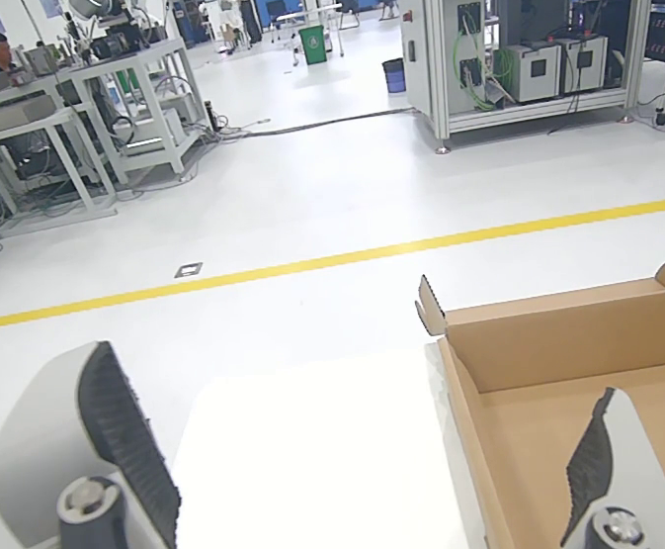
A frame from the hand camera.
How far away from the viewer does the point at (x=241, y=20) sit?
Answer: Maybe 269.9 inches.
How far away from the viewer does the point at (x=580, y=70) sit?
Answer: Maybe 115.9 inches.
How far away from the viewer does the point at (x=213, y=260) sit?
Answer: Maybe 94.3 inches.
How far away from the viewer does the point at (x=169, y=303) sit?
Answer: Maybe 83.2 inches.
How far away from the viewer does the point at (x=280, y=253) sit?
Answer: Maybe 91.0 inches.
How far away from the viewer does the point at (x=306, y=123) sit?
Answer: Maybe 164.4 inches.
